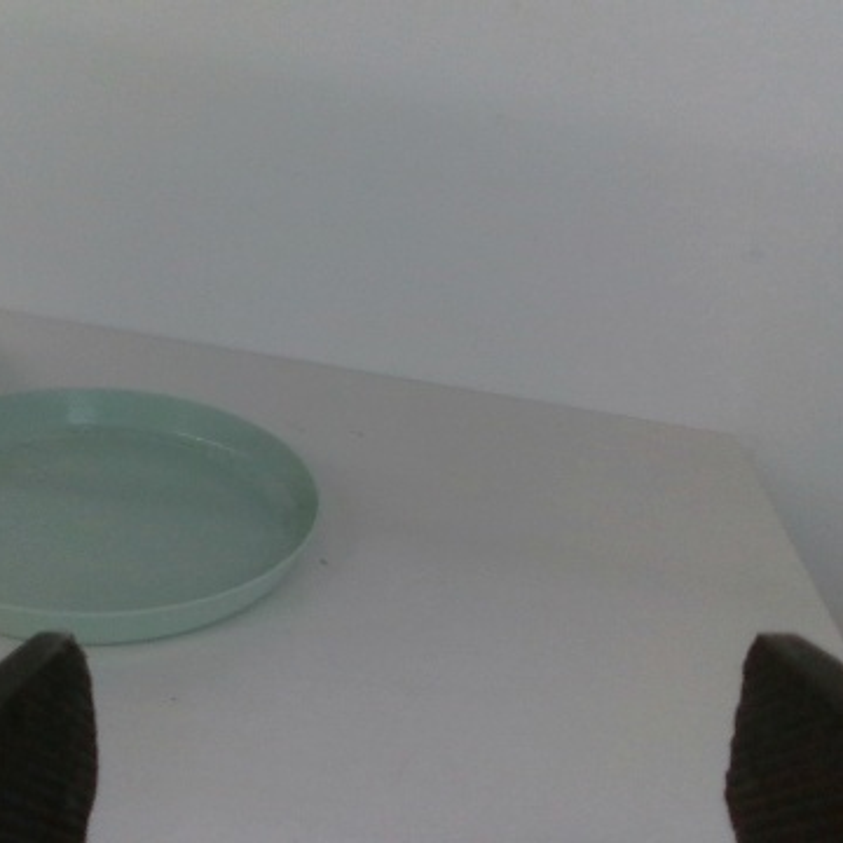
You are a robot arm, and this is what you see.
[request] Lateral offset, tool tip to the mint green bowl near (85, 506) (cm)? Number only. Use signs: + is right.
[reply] -12.7
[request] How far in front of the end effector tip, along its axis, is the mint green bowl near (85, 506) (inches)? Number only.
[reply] 12.4
